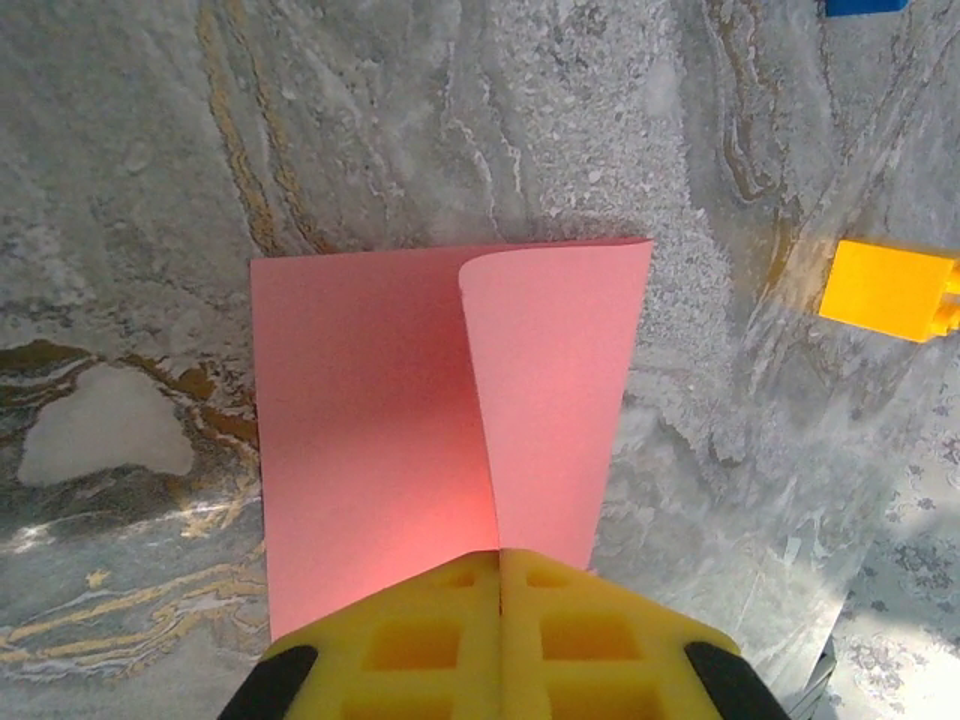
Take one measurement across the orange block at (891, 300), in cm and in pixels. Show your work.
Real span ≈ 3.2 cm
Edge pixels: (885, 333), (902, 249)
Span in pixels = sqrt((902 - 885)^2 + (333 - 249)^2) = 86 px
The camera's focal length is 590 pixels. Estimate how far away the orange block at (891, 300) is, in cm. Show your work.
Depth = focal length * real span / span in pixels = 590 * 3.2 / 86 = 22.0 cm
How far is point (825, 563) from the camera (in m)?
0.418
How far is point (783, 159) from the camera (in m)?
0.181
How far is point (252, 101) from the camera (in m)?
0.080
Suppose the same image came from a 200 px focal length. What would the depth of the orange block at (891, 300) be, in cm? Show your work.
Depth = focal length * real span / span in pixels = 200 * 3.2 / 86 = 7.4 cm
